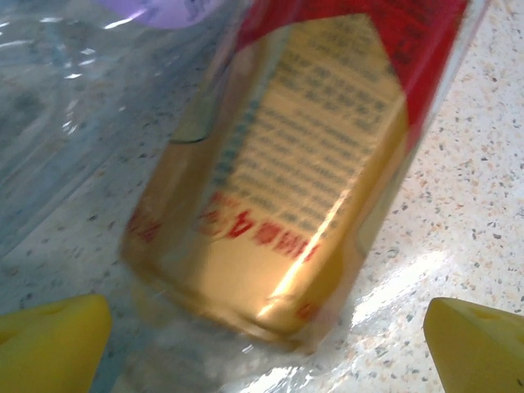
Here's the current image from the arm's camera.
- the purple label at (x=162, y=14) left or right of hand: left
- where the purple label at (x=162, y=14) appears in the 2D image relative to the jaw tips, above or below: above
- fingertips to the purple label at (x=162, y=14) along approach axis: 8.8 cm
